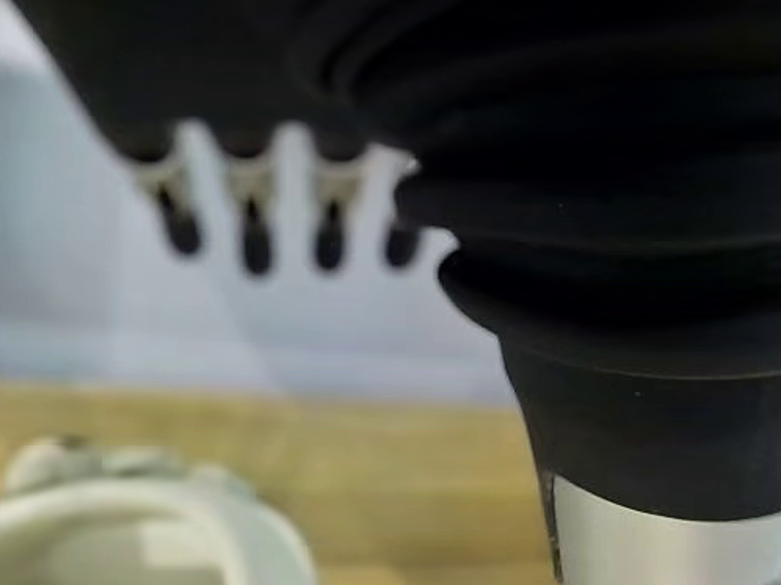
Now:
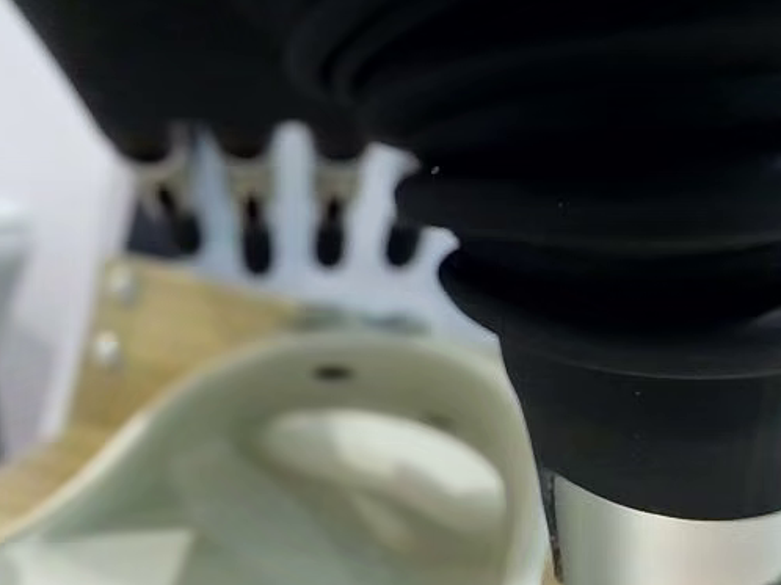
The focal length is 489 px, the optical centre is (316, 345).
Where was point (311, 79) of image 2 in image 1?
on the gripper
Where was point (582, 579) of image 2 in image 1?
on the gripper
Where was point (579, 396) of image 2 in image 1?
on the gripper
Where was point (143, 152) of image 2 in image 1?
on the gripper
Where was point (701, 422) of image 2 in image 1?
on the gripper
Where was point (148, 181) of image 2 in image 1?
on the gripper
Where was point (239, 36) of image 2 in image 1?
on the gripper
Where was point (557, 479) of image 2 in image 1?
on the gripper
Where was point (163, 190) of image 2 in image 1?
on the gripper
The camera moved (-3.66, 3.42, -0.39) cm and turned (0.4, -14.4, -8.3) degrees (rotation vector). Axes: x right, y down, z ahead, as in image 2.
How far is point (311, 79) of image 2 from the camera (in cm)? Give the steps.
In image 1: it moves with the camera, so can't triangulate
Depth ≈ 6.7 cm
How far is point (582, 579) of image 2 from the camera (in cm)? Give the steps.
In image 1: it moves with the camera, so can't triangulate
Depth ≈ 7.2 cm
